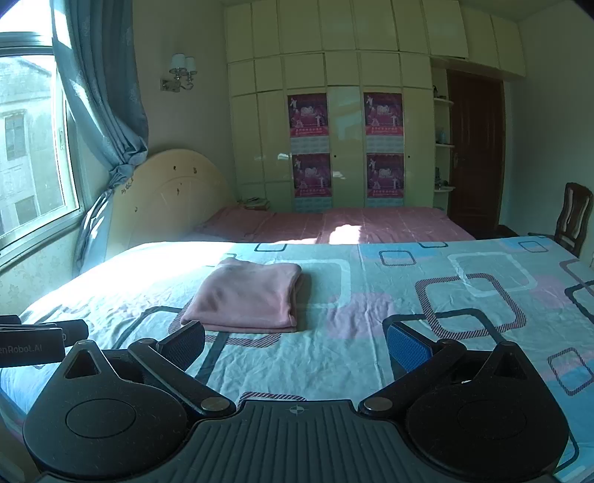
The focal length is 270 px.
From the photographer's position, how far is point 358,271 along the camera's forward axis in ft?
2.431

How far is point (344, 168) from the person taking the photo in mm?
2711

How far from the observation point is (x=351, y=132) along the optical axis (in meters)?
2.572

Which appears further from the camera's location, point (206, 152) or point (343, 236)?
point (206, 152)

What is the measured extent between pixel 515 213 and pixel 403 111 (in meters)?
1.996

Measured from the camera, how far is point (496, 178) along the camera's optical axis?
2876mm

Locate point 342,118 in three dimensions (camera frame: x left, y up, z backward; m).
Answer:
(-0.451, 1.220, -2.529)

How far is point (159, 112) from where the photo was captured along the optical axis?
152.4 centimetres

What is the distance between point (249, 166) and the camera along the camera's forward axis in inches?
112.01

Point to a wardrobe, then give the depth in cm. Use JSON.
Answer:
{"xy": [345, 130], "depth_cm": 257.2}

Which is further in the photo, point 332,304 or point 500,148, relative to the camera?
point 500,148

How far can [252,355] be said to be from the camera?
46.4 cm

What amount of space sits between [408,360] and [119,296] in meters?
0.778

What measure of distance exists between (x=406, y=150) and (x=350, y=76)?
0.936 m

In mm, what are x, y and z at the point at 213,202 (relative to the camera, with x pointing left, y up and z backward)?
(704, 335, -2278)

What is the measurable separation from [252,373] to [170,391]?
1.338ft

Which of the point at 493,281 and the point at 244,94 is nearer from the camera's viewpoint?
the point at 493,281

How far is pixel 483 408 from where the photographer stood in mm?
45
